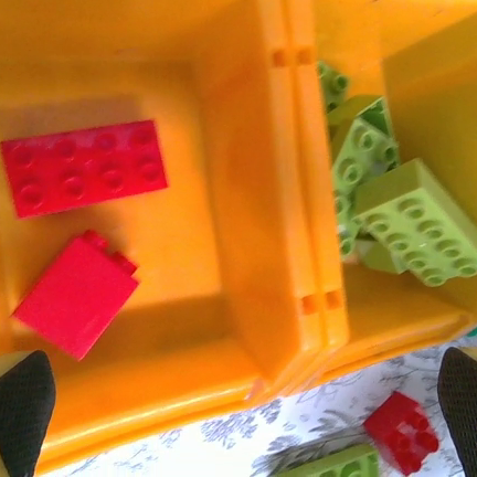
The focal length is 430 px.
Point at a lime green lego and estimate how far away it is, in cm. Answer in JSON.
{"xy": [405, 209], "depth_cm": 17.8}
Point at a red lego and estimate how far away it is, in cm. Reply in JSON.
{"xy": [60, 172], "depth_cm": 17.3}
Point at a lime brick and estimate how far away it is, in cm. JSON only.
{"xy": [335, 82], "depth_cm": 23.2}
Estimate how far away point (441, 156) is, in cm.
23.2
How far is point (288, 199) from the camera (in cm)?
15.2
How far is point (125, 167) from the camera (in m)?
0.184
